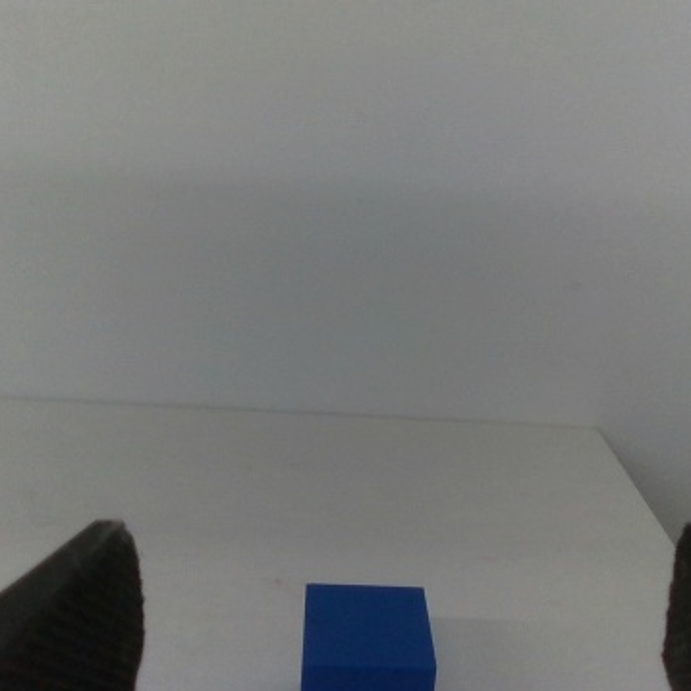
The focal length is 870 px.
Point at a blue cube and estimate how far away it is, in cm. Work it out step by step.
Position in the image: (369, 637)
Edges: (304, 638), (431, 638)
Apparent size = 431 − 304 = 127 px
True size ≈ 5.0 cm
Depth = focal length × true size ÷ apparent size = 870 × 5.0 ÷ 127 = 34.3 cm
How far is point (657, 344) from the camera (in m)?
0.67
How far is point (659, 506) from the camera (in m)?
0.71
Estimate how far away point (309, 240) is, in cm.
63.4
